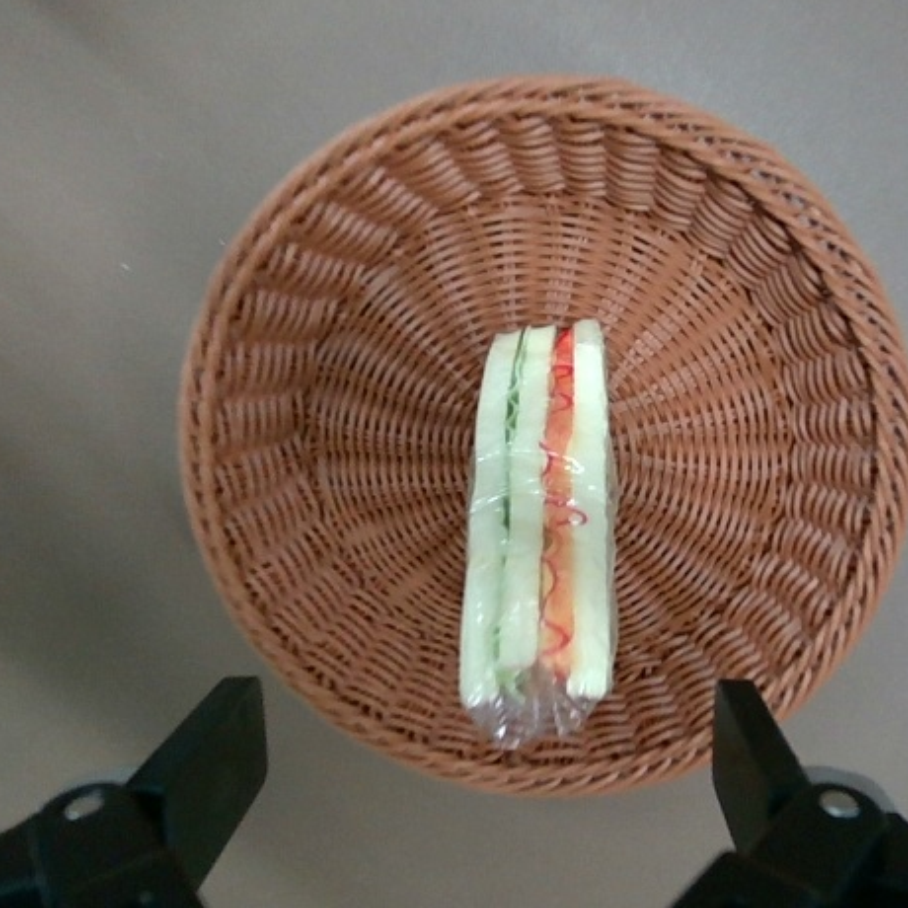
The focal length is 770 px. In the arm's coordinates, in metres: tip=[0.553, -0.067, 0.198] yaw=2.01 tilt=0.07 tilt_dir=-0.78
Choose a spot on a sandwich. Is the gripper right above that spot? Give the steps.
Sandwich: at (541, 522)
Going straight down, the gripper lands at: (534, 536)
Error right in the image: about 0.002 m
Error up in the image: about 0.004 m
Image right, in the arm's axes = (cos(yaw), sin(yaw)) = (cos(2.01), sin(2.01)) = (-0.425, 0.905)
Image up, in the arm's axes = (-sin(yaw), cos(yaw)) = (-0.905, -0.425)
Move = error right * image right + error up * image up = 0.002 * (-0.425, 0.905) + 0.004 * (-0.905, -0.425) = (-0.004, 0.000) m
Goal = tip + move = (0.553, -0.067) + (-0.004, 0.000) = (0.549, -0.067) m
Distance to move = sqrt((-0.004)^2 + 0.000^2) = 0.004 m
Lined up (within 0.02 m)? 0.004 < 0.02, so yes
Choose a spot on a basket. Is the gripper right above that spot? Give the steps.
Basket: at (312, 415)
Going straight down, the gripper lands at: (534, 536)
Error right in the image: about -0.109 m
Error up in the image: about 0.030 m
Image right, in the arm's axes = (cos(yaw), sin(yaw)) = (cos(2.01), sin(2.01)) = (-0.425, 0.905)
Image up, in the arm's axes = (-sin(yaw), cos(yaw)) = (-0.905, -0.425)
Move = error right * image right + error up * image up = -0.109 * (-0.425, 0.905) + 0.030 * (-0.905, -0.425) = (0.019, -0.111) m
Goal = tip + move = (0.553, -0.067) + (0.019, -0.111) = (0.572, -0.178) m
Distance to move = sqrt(0.019^2 + (-0.111)^2) = 0.113 m
Lined up (within 0.02 m)? 0.113 >= 0.02, so no
